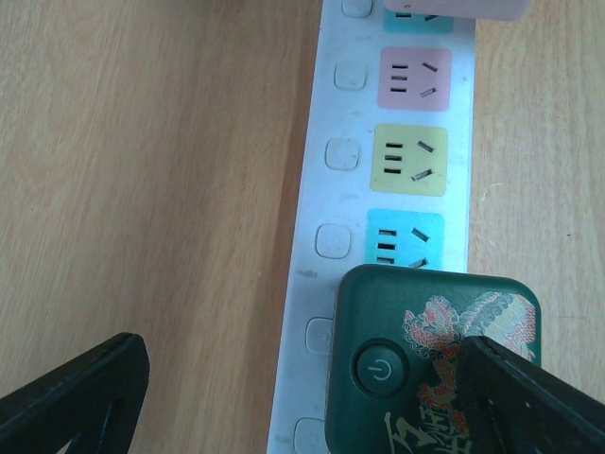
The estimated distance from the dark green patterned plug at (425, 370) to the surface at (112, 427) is 8 cm.
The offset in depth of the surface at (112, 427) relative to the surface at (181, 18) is -16 cm.
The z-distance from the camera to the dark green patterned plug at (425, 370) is 10 cm.
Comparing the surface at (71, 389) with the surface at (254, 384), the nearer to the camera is the surface at (71, 389).
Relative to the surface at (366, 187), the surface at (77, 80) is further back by 7 cm.
